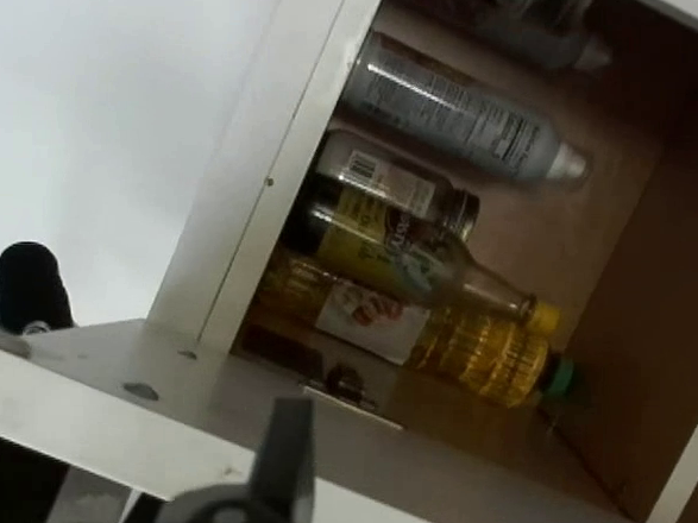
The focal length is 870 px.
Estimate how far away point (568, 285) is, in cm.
78.9
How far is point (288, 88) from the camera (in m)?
0.48
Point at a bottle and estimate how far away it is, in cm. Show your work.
Pixel: (403, 89)
Edge pixels: (453, 154), (484, 88)
Span in the image = sqrt((484 - 453)^2 + (154 - 88)^2) = 73 px
Physical span: about 5.1 cm
Distance from the camera = focal length * physical span / span in the image = 870 * 5.1 / 73 = 60.8 cm
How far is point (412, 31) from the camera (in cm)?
71.5
